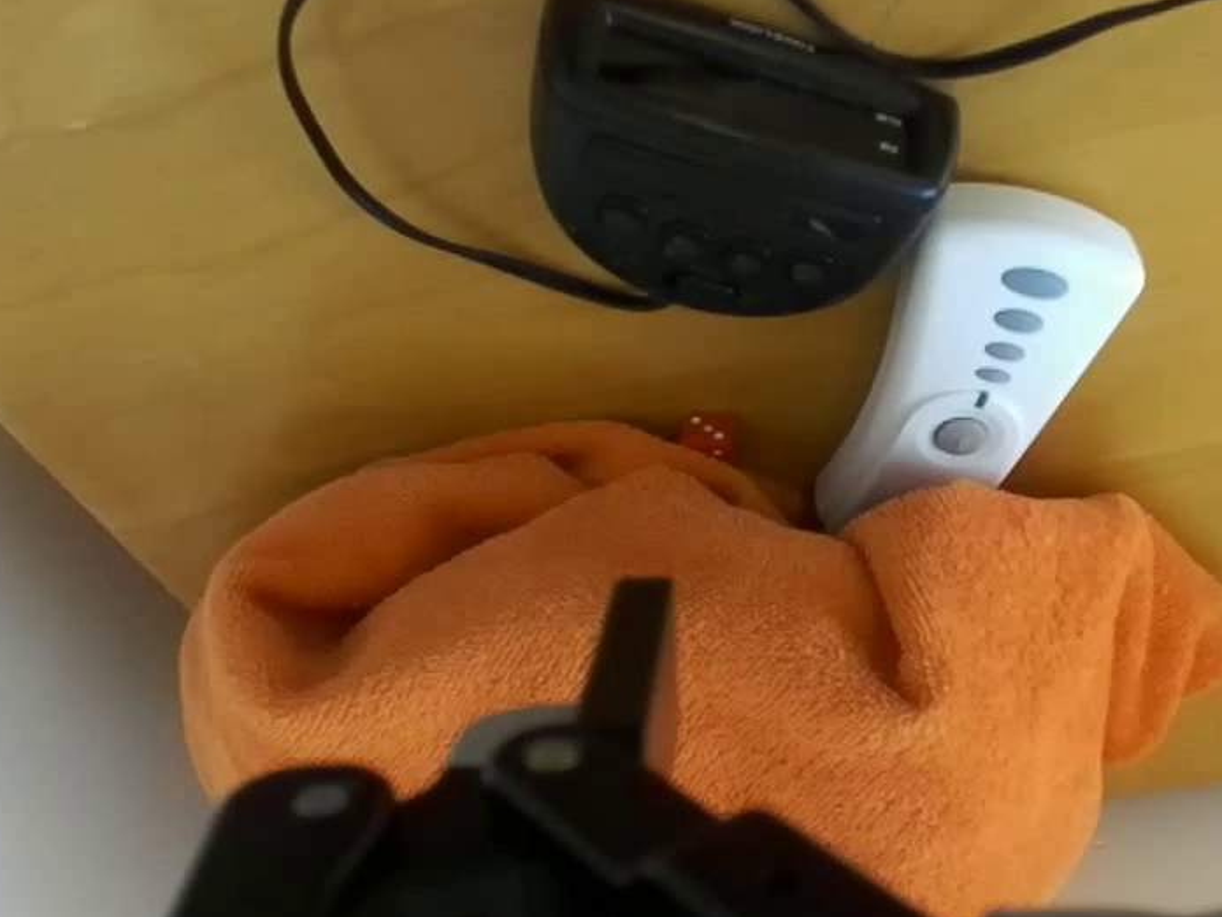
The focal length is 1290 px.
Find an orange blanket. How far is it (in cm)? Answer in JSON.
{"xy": [848, 668], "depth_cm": 30.8}
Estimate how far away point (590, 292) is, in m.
0.358
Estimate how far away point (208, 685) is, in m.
0.345
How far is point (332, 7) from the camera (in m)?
0.299
